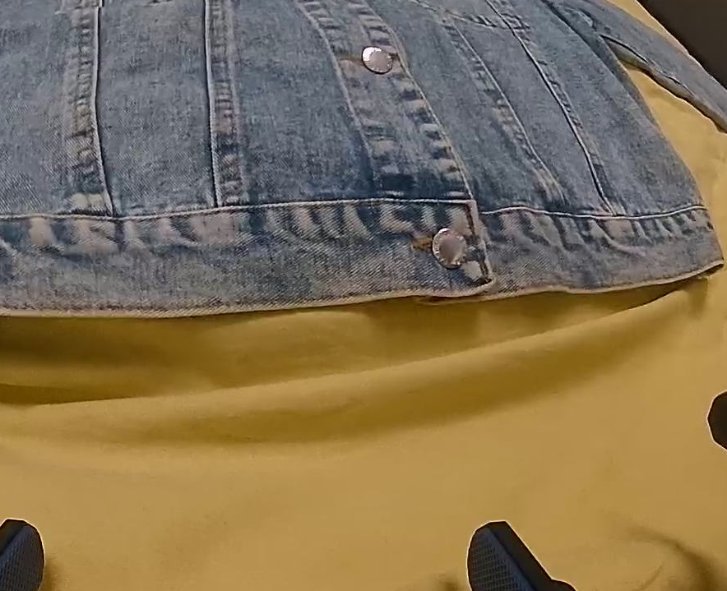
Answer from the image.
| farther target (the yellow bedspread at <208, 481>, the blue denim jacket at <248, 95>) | blue denim jacket |
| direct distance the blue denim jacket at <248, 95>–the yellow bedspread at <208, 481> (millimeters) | 152 |
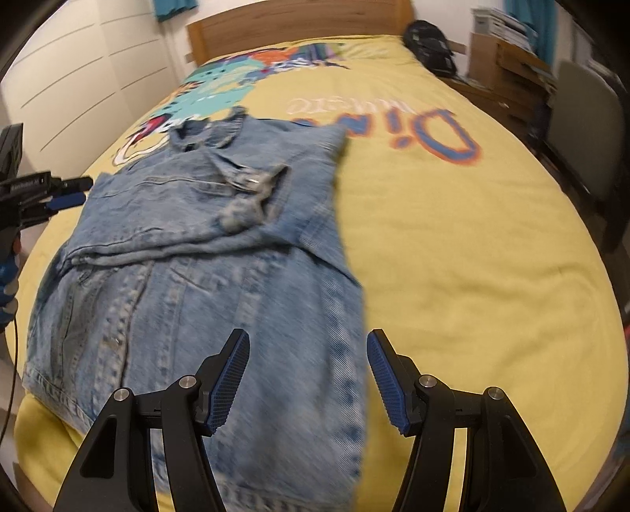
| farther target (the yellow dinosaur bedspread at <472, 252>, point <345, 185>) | point <345, 185> |
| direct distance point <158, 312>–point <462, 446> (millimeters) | 268 |
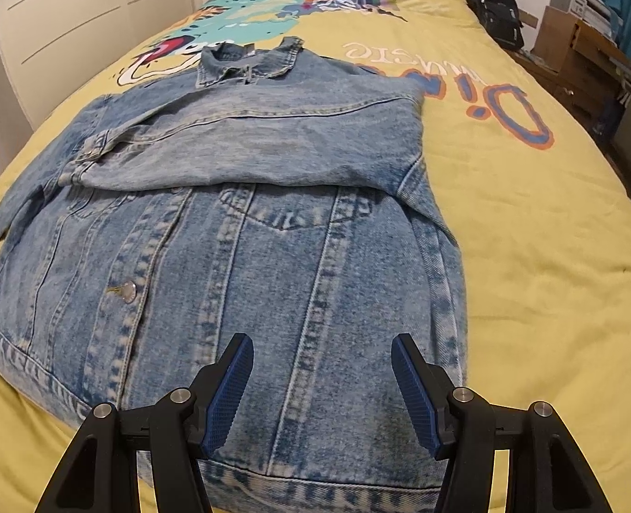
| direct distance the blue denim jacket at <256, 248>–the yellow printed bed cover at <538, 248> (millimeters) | 227 |
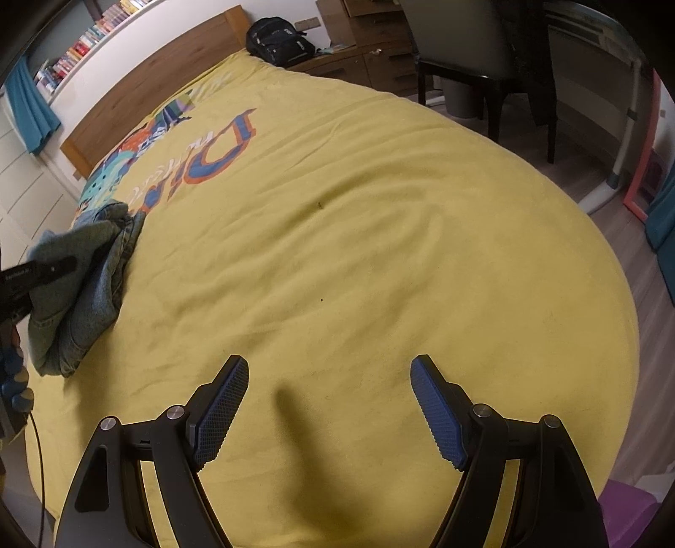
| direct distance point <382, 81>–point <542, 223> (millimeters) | 1626 |
